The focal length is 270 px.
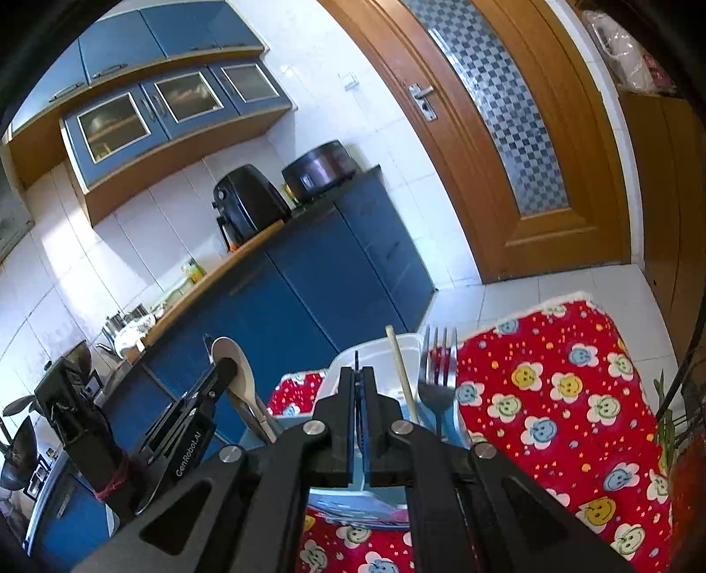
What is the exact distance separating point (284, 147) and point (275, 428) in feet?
5.141

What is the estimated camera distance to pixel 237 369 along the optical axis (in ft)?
0.695

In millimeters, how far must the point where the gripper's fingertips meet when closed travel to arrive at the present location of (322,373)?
344

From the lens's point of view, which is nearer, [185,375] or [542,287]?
[185,375]

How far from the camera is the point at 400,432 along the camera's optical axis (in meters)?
0.074

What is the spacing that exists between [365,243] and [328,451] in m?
1.074

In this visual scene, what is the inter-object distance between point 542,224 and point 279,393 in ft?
4.007

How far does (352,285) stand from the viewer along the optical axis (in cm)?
102.1

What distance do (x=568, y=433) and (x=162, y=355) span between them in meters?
0.733

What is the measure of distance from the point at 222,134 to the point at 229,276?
0.804 m

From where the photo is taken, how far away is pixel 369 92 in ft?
3.123

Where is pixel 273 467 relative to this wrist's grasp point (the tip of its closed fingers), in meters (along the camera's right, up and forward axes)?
(-0.022, -0.006, -0.069)

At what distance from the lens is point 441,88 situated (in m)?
0.789

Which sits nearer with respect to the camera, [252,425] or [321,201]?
[252,425]

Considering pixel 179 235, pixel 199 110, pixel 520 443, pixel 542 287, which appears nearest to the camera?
pixel 520 443

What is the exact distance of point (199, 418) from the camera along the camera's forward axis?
135mm

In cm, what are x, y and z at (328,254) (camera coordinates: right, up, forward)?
(-9.2, 18.4, 94.4)

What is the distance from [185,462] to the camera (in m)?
0.113

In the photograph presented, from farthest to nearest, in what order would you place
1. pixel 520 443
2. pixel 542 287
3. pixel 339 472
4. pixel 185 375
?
pixel 542 287
pixel 185 375
pixel 520 443
pixel 339 472

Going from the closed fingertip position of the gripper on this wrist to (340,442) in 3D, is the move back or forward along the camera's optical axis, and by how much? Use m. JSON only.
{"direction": "back", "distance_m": 0.053}

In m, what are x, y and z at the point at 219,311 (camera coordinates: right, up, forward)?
(-0.346, -0.014, 0.636)

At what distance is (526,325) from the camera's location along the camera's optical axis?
29.7 cm

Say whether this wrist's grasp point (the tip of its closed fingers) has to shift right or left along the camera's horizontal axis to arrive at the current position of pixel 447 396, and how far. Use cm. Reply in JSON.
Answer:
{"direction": "right", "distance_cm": 5.6}

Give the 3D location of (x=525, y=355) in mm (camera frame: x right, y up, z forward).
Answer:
(205, -60, 274)

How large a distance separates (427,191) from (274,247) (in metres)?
0.809

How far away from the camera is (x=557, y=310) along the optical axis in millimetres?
280

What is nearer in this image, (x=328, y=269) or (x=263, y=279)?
(x=263, y=279)
